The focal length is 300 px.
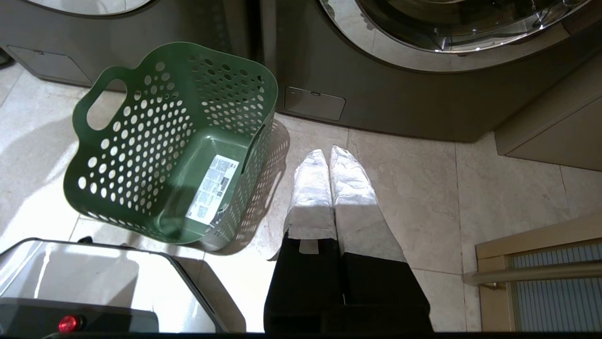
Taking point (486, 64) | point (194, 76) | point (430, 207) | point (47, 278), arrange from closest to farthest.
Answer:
point (47, 278)
point (486, 64)
point (194, 76)
point (430, 207)

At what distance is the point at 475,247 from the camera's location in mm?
830

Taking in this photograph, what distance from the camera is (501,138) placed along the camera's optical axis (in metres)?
0.903

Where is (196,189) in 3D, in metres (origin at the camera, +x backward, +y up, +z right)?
(-0.832, -0.059, -0.288)

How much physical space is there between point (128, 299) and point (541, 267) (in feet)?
2.306

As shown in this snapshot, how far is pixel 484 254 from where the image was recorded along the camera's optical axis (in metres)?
0.789

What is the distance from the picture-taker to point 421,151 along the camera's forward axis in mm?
925

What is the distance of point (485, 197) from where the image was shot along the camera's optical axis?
2.882ft

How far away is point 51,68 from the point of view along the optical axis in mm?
871

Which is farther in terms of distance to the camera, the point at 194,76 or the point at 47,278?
the point at 194,76

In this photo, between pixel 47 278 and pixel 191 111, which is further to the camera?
pixel 191 111

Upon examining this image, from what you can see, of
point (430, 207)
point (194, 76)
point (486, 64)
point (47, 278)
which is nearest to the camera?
point (47, 278)

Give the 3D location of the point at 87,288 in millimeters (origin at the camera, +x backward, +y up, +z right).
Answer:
(-498, -199, -353)

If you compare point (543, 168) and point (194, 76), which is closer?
point (194, 76)

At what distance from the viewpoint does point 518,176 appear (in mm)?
903

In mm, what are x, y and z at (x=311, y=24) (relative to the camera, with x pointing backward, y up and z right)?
(-610, 286, 18)

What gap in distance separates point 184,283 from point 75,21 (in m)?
0.637

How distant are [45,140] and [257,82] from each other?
2.245ft

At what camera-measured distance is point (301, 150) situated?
90.5 centimetres

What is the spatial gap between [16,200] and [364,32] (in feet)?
3.193

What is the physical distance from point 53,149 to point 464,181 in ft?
3.908

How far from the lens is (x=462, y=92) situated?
710 millimetres

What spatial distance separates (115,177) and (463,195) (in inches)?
34.76
